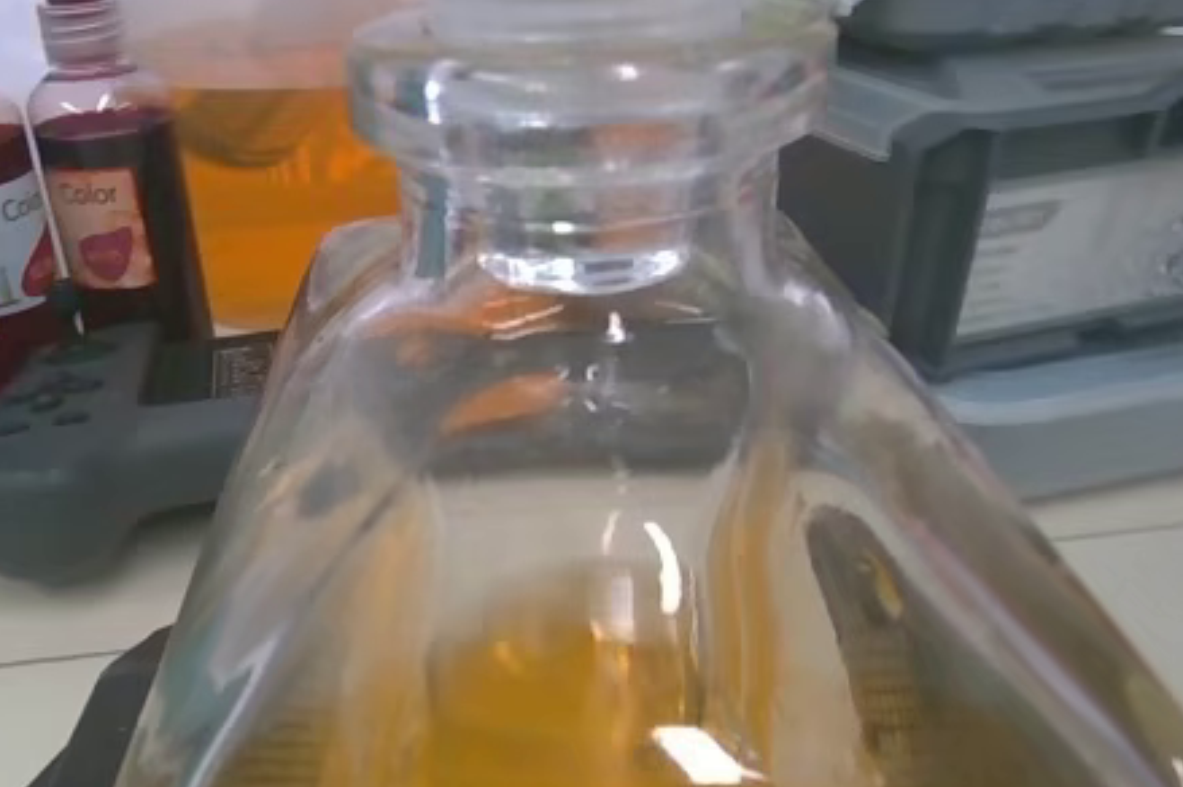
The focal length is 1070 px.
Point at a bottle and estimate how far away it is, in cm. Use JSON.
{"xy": [101, 119], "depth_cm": 28.5}
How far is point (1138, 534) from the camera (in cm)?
26.2
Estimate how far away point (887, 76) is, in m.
0.26
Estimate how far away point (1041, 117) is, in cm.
23.5
